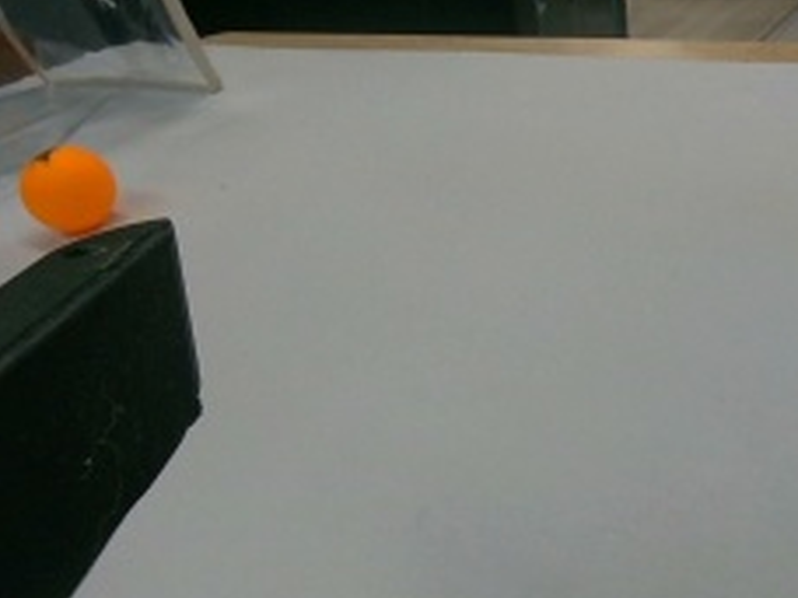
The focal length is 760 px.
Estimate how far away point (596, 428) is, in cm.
20.3
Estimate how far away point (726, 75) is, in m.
0.41
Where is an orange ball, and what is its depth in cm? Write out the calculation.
Position in the image: (68, 183)
Opposite edges: (50, 226), (87, 151)
Span in pixels = √((87 − 50)² + (226 − 151)²) = 84 px
Real span ≈ 3.8 cm
Distance from the camera = focal length × real span / span in pixels = 760 × 3.8 / 84 = 34.4 cm
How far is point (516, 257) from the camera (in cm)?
28.6
